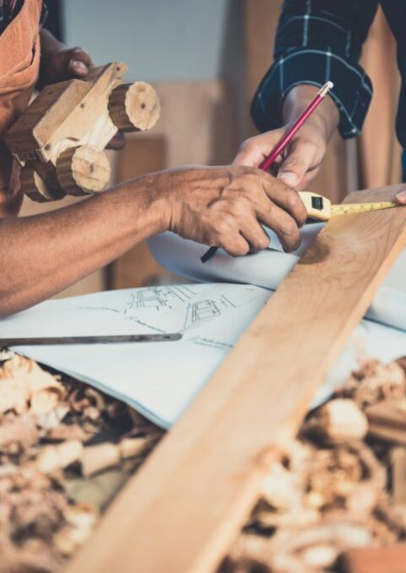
The camera's distance to the tape measure at x=330, y=210 comes out to 85.1 centimeters.
The red pencil at x=285, y=142 measures 0.7 centimeters across.
The real-world width of the shirt cuff at x=317, y=76 is close to 11.0 centimeters.
The estimated distance from the red pencil at x=285, y=142 to the tape measure at x=330, y=210 is 7.0 centimeters.
